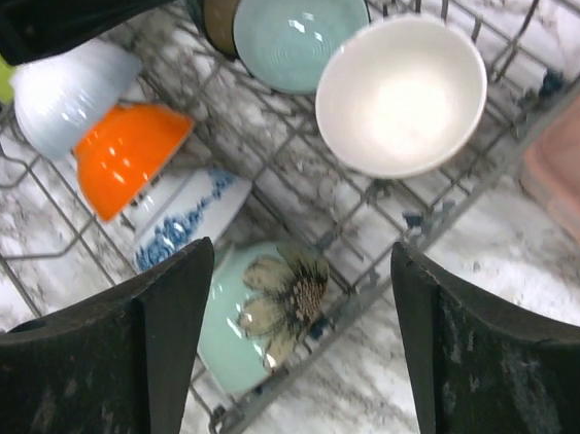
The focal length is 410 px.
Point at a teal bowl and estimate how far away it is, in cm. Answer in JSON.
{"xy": [302, 9], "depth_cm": 35.7}
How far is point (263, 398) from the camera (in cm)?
29.6
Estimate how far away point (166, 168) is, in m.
0.315
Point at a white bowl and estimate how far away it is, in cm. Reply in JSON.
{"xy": [402, 89], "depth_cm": 32.3}
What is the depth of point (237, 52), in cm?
32.8
